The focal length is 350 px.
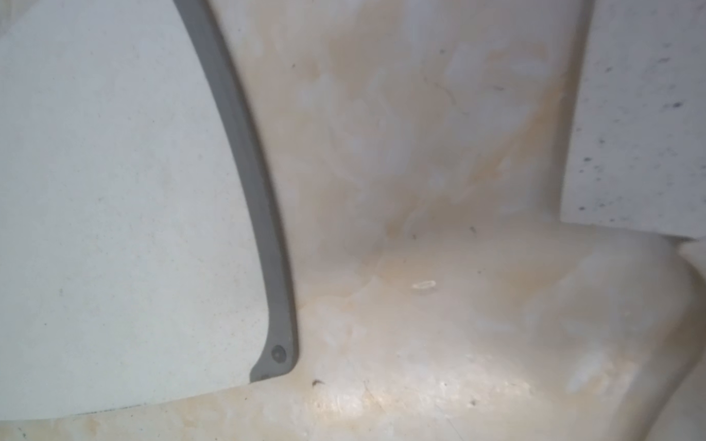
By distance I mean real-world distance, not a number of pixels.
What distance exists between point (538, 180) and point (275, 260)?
0.107m

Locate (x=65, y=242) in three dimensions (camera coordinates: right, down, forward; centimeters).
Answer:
(-17.2, 1.3, 20.8)

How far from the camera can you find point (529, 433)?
0.407 ft

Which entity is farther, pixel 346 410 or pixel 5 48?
pixel 5 48

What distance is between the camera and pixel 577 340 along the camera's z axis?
0.116 m

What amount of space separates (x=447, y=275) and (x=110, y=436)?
24.6 centimetres

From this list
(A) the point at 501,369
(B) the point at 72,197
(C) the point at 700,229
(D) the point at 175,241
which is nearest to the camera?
(C) the point at 700,229

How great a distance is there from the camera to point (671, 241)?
0.104m

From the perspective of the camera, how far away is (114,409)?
0.703 ft

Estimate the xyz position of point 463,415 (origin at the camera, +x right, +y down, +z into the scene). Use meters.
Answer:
(0.045, 0.074, 0.132)

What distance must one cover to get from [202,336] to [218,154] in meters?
0.088

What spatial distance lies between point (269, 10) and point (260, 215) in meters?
0.076

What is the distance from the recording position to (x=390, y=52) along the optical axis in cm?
12.9

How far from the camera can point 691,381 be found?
10.3cm

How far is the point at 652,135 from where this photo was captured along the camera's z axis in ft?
0.342

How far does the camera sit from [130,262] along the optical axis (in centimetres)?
19.0

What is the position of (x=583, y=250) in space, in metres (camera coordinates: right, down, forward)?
(0.076, 0.009, 0.113)

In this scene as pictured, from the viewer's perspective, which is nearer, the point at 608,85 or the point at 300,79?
the point at 608,85

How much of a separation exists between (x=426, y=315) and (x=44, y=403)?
0.290 metres

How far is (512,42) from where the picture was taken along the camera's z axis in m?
0.115

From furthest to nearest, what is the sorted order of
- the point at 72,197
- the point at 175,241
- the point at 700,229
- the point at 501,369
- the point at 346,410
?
1. the point at 72,197
2. the point at 175,241
3. the point at 346,410
4. the point at 501,369
5. the point at 700,229

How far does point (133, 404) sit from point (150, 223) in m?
0.113

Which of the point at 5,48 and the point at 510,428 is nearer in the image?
the point at 510,428
